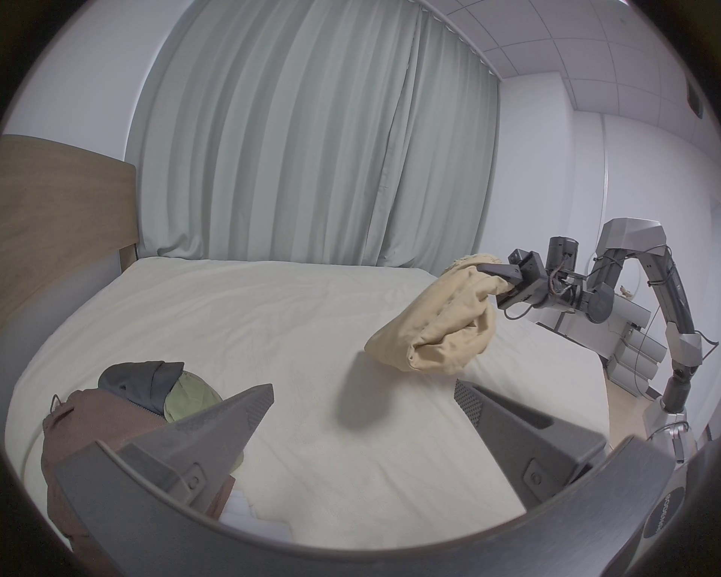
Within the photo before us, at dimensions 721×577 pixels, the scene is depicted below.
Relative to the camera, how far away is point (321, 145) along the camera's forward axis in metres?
0.940

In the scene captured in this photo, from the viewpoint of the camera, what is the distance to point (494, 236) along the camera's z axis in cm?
176.5

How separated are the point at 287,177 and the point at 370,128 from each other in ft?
2.014

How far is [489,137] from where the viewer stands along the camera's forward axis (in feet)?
4.800

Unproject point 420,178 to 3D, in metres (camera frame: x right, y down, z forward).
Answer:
(0.455, -0.830, 1.311)

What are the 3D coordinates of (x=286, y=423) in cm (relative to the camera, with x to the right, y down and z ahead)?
(-10.8, 19.5, 23.9)

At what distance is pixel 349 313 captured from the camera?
61.5 cm

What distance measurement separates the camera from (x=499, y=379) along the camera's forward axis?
391 mm

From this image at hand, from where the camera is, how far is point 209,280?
24.66 inches

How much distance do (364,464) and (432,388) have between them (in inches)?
8.26

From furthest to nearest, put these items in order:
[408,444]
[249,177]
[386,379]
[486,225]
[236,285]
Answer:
1. [486,225]
2. [249,177]
3. [236,285]
4. [386,379]
5. [408,444]

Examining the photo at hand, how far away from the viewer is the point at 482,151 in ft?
4.892

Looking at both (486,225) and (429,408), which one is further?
(486,225)

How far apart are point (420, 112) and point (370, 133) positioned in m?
0.483

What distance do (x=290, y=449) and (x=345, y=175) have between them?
4.160 feet

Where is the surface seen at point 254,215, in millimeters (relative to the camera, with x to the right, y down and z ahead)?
(-562, -395, 920)

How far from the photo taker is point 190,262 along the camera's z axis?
74.9cm

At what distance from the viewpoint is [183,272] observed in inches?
24.42

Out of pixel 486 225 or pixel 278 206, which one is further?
pixel 486 225

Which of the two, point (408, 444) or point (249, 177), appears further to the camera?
point (249, 177)

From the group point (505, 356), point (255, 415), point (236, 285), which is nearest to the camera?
point (255, 415)

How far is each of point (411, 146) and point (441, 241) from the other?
87.0cm

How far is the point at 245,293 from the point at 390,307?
521 millimetres
